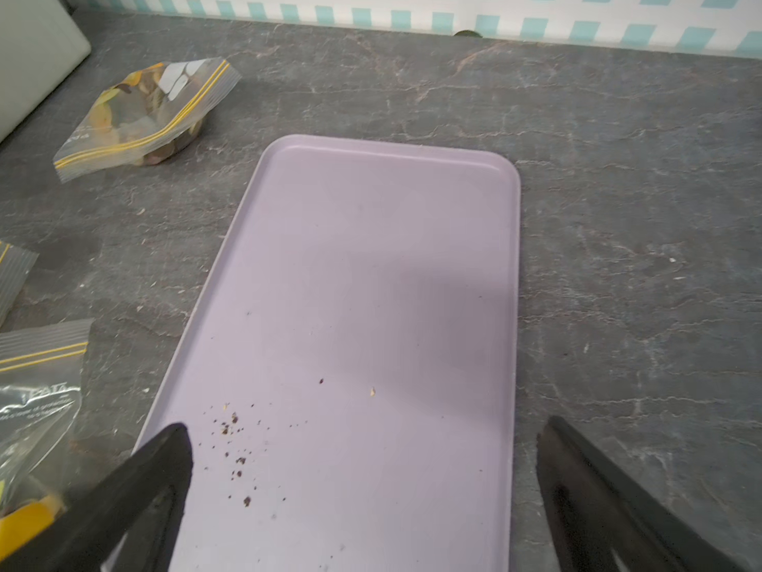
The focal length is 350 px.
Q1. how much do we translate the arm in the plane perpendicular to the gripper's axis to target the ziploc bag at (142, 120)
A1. 223 mm to the left; 43 mm up

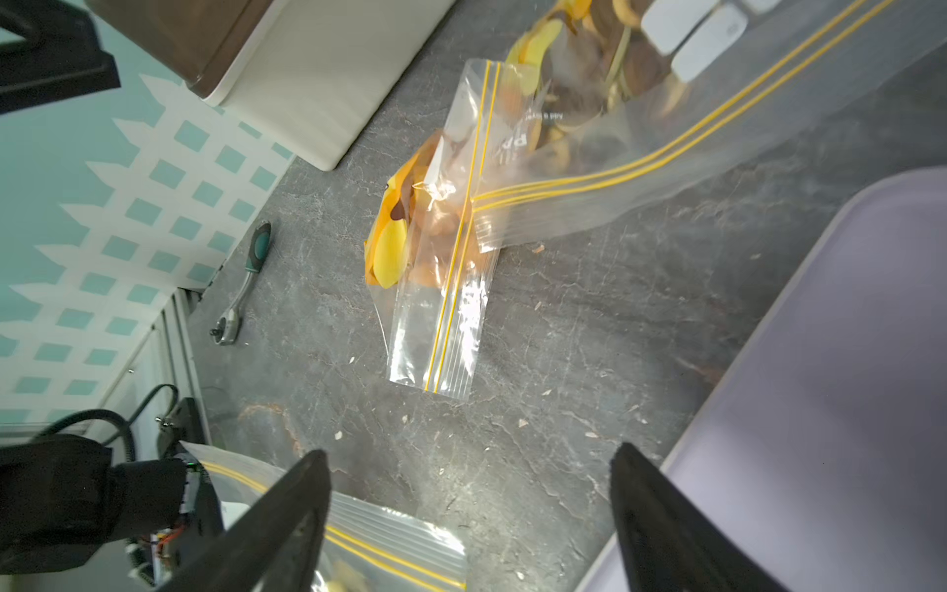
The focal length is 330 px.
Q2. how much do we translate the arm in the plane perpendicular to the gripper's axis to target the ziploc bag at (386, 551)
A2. 37 mm to the left; 81 mm down

